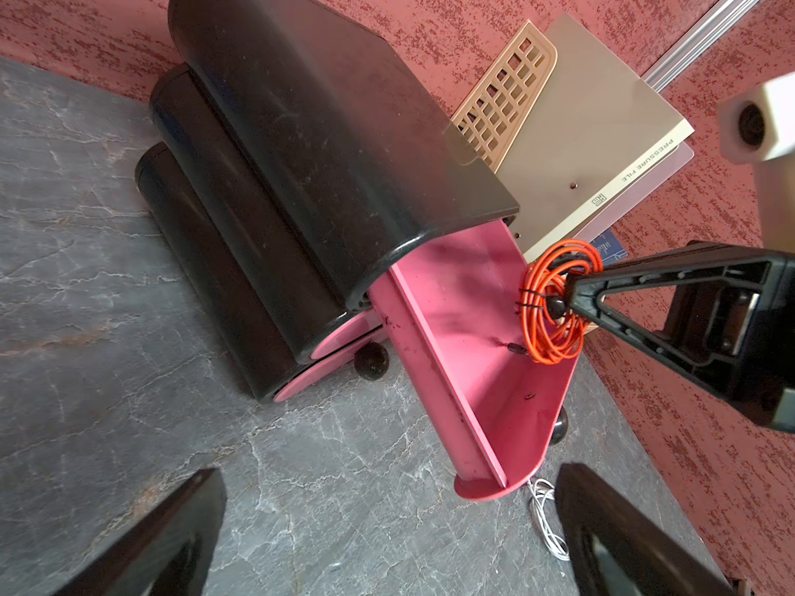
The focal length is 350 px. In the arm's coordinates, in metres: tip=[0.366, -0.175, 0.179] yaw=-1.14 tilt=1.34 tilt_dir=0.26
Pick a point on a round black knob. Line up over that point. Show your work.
Round black knob: at (372, 355)
Where the gripper would land: (210, 581)
Error right in the picture ~ 0.069 m
Error up in the picture ~ 0.141 m
Picture right, in the arm's axes = (cos(yaw), sin(yaw)) = (cos(-1.14), sin(-1.14)) = (0.418, -0.909)
Picture up, in the arm's axes = (-sin(yaw), cos(yaw)) = (0.909, 0.418)
Move = error right * picture right + error up * picture up = 0.069 * (0.418, -0.909) + 0.141 * (0.909, 0.418) = (0.157, -0.004) m
Target = tip + move = (0.366, -0.175) + (0.157, -0.004) = (0.523, -0.179) m
Length of the move = sqrt(0.157**2 + (-0.004)**2) = 0.157 m
Lined up to begin with (within 0.02 m)? 0.157 >= 0.02, so no
